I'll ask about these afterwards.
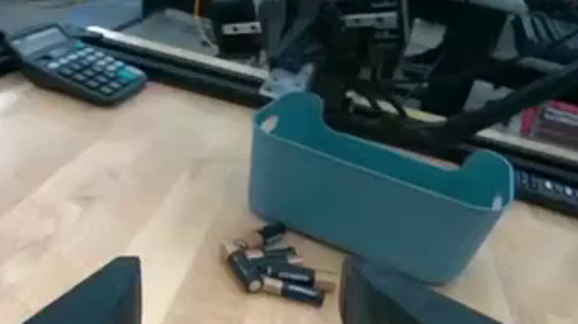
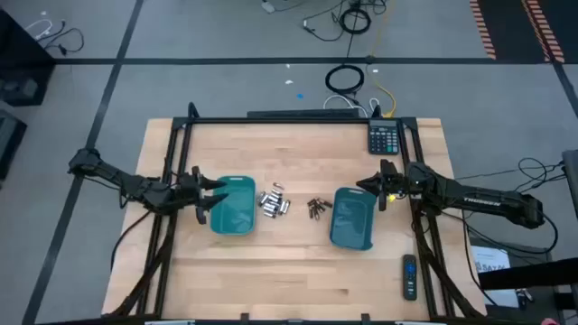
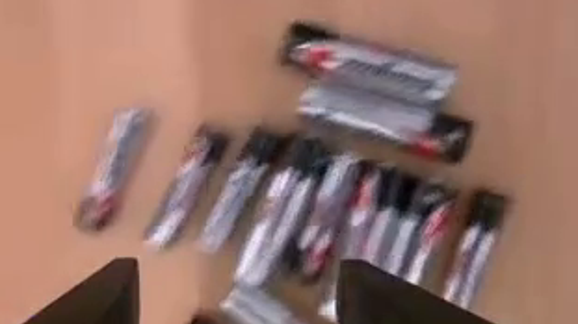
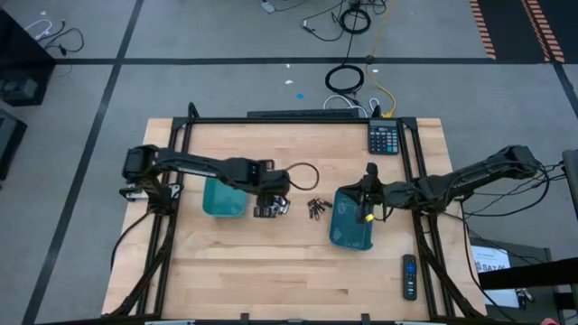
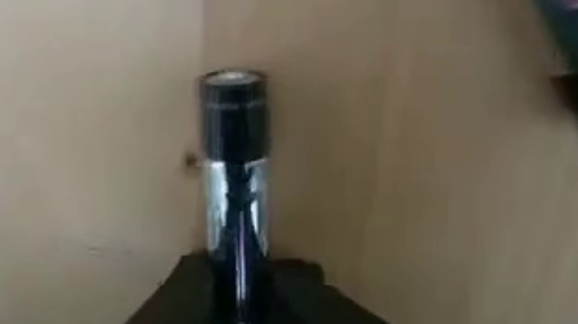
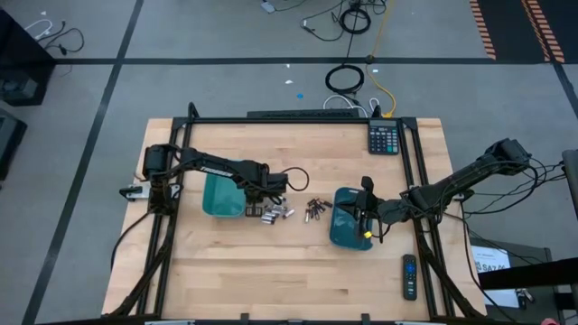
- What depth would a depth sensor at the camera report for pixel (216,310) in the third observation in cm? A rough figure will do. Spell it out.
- Nineteen centimetres
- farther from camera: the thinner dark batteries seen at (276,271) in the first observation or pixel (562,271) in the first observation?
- Pixel (562,271) in the first observation
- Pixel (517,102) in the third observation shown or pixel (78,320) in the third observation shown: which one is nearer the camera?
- Pixel (78,320) in the third observation shown
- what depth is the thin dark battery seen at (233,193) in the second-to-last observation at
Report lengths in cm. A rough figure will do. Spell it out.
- Nine centimetres
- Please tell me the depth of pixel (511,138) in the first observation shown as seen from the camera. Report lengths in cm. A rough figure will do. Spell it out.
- Eighty-four centimetres
